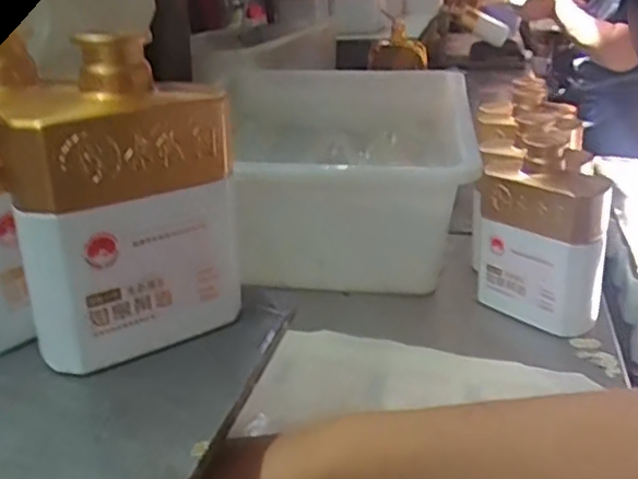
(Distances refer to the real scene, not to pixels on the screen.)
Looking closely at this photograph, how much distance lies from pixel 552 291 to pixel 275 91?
0.74 m

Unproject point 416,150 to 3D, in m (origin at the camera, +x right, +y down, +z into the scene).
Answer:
(0.161, -0.147, 1.069)

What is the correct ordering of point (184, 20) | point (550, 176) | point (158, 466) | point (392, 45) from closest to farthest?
point (158, 466) → point (550, 176) → point (184, 20) → point (392, 45)

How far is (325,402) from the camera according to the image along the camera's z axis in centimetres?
49.3

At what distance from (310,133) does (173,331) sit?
2.881 feet

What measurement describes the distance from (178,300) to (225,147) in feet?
0.29

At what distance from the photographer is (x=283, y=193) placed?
61.2 cm

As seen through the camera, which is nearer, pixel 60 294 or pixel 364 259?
pixel 60 294

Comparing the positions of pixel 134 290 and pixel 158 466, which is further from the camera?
pixel 134 290

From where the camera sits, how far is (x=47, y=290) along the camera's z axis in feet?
1.08

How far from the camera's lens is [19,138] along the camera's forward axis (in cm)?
29.1

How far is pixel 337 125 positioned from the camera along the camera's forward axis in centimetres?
115.1

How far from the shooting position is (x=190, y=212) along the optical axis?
344 mm

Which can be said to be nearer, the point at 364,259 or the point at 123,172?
the point at 123,172

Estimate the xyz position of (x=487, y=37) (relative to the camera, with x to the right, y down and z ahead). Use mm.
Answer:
(467, -558, 1790)

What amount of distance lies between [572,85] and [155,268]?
1.71 metres

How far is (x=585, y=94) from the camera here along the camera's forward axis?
180.0cm

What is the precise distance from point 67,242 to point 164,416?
0.10 m

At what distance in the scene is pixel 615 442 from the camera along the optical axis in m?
0.29

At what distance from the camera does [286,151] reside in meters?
1.26

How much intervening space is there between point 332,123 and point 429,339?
22.79 inches

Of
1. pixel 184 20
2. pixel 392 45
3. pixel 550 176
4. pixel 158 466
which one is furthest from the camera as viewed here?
pixel 392 45

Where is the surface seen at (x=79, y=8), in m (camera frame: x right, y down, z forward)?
(-0.257, -0.247, 0.697)
